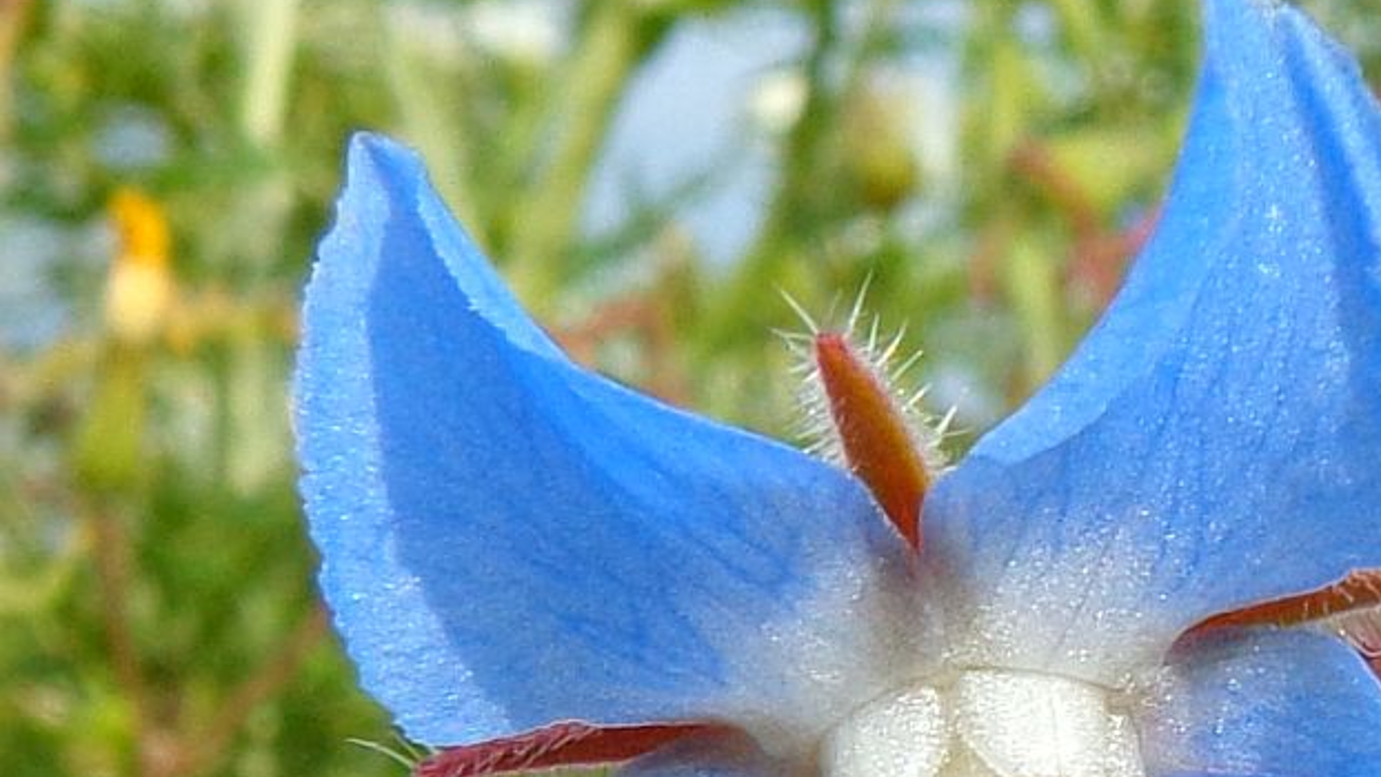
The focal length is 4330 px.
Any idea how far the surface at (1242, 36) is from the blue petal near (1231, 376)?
0.6cm.
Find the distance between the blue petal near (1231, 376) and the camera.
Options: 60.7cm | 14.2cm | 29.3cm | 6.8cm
6.8cm
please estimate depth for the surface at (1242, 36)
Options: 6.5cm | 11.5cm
6.5cm
